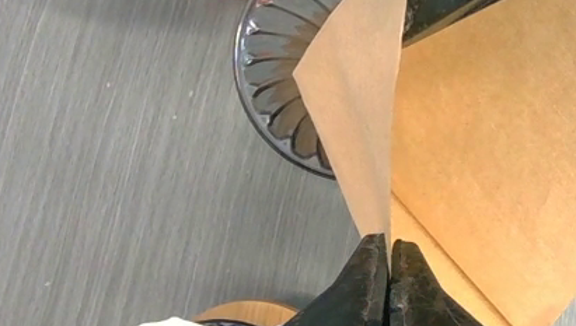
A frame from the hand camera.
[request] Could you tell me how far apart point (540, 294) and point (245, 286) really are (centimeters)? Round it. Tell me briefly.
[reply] 32 cm or so.
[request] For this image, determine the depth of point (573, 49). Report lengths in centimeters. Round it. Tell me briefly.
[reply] About 13 cm.
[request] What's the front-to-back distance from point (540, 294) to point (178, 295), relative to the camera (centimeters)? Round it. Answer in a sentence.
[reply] That's about 30 cm.
